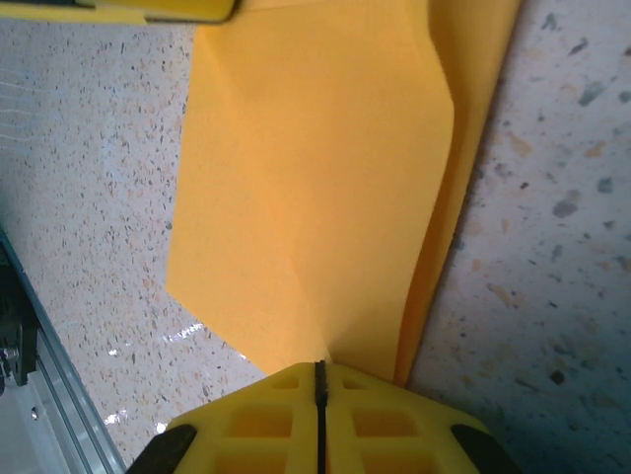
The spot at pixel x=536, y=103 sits 6.1 cm from the camera.
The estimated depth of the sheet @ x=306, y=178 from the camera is 9.1 cm.
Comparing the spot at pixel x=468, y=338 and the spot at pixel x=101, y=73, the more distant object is the spot at pixel x=101, y=73.
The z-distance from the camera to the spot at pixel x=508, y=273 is 6.6 cm.
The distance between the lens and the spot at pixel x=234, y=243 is 11.5 cm.
